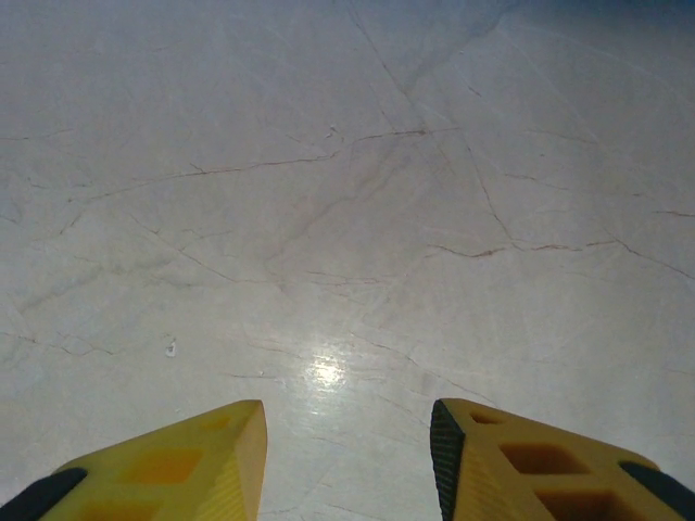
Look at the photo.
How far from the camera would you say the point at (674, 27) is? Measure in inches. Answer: roughly 5.4 inches
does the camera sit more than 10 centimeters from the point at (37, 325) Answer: yes
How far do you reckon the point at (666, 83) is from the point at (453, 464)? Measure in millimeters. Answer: roughly 146 millimeters
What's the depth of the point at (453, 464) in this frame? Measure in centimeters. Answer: roughly 7.8 centimeters
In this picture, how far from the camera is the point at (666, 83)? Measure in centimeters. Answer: roughly 14.2 centimeters
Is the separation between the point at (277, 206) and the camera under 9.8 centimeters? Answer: no
